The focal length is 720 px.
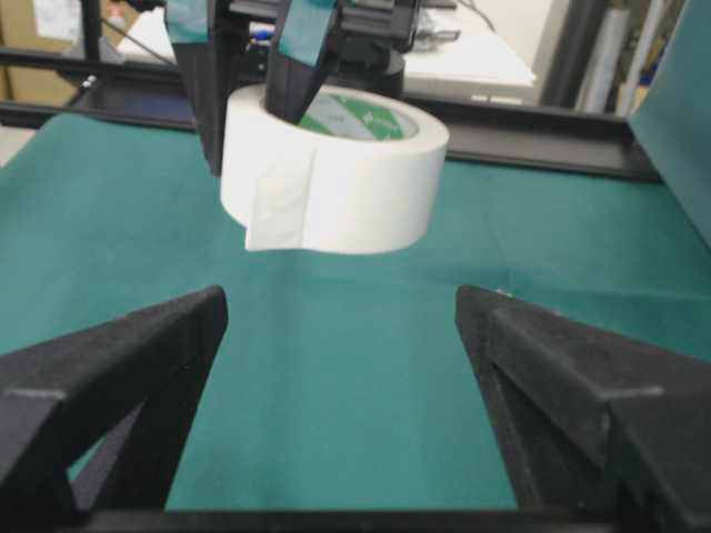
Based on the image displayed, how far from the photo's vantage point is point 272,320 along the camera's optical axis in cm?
54.6

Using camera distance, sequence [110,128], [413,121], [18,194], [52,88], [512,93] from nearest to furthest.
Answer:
[413,121]
[18,194]
[110,128]
[512,93]
[52,88]

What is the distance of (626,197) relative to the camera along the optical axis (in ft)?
2.476

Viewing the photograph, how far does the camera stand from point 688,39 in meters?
0.807

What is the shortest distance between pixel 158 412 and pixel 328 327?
1.355 feet

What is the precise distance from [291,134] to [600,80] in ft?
11.518

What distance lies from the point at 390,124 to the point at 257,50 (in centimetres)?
72.2

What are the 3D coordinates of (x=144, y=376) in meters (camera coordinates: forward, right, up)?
(0.110, -0.032, -0.015)

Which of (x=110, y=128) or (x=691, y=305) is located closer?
(x=691, y=305)

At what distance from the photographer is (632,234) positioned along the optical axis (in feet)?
2.252

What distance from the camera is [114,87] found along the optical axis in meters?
0.950

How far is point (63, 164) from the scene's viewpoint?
2.453ft

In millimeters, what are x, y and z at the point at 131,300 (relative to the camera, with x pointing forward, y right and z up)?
(558, -170, -18)

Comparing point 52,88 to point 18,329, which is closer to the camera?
point 18,329

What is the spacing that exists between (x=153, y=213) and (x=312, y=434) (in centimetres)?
31.5

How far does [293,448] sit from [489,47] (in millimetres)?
1232

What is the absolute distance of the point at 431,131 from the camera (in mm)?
362

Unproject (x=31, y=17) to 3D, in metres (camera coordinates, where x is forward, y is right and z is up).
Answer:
(3.253, -1.442, 1.172)

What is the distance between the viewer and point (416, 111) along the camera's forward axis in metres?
0.398

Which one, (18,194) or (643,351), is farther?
(18,194)

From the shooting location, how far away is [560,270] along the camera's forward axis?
626 millimetres

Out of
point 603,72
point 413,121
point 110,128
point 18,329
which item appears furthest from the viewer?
point 603,72

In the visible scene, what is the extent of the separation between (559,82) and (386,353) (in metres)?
3.041
